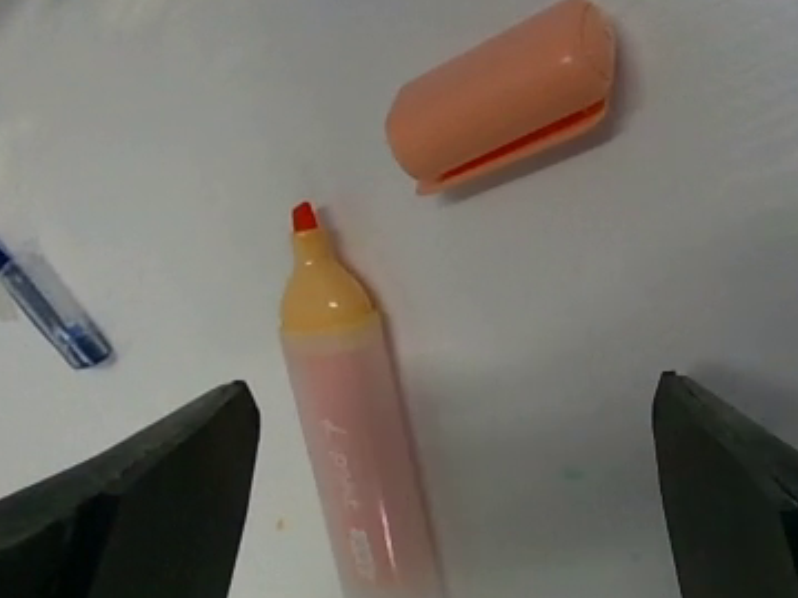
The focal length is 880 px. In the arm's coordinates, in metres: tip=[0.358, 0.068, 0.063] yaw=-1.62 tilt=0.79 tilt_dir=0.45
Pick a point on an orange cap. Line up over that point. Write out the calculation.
Orange cap: pixel (532, 87)
Going straight down, the gripper lands at: (530, 354)
Gap right in the image ≈ 0.009 m
Gap up in the image ≈ 0.052 m
Image right, in the arm's axes = (cos(yaw), sin(yaw)) = (cos(-1.62), sin(-1.62)) = (-0.049, -0.999)
Image up, in the arm's axes = (-sin(yaw), cos(yaw)) = (0.999, -0.049)
Move = gap right * image right + gap up * image up = 0.009 * (-0.049, -0.999) + 0.052 * (0.999, -0.049) = (0.052, -0.012) m
Target = tip + move = (0.358, 0.068) + (0.052, -0.012) = (0.410, 0.056) m
Distance to move = sqrt(0.052^2 + (-0.012)^2) = 0.053 m
Lined up already (within 0.02 m)? 0.053 >= 0.02, so no
